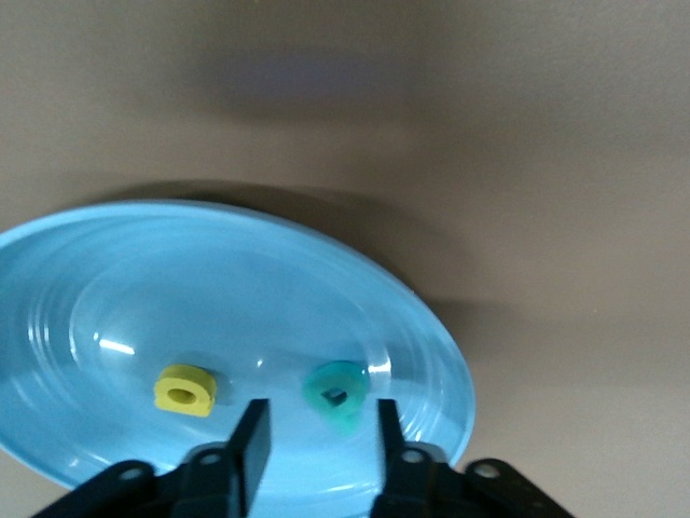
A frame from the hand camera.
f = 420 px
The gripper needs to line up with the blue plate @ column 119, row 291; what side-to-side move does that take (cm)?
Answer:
The left-right offset of the blue plate with respect to the end effector is 7.5 cm to the left.
